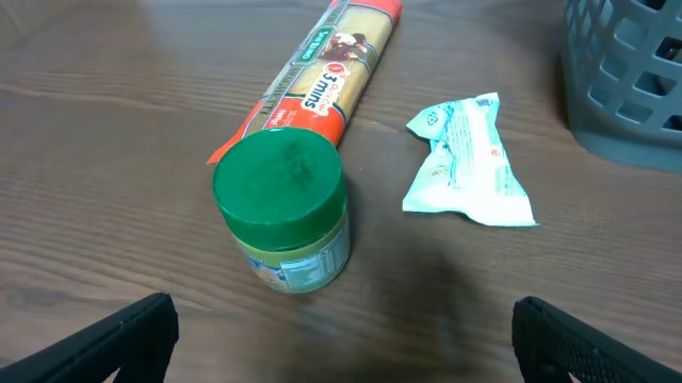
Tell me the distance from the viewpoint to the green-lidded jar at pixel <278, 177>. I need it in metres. It's about 0.171 m away.
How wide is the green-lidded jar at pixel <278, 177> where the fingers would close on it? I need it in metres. Somewhere near 0.059 m.
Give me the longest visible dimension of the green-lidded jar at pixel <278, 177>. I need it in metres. Looks like 0.095 m.
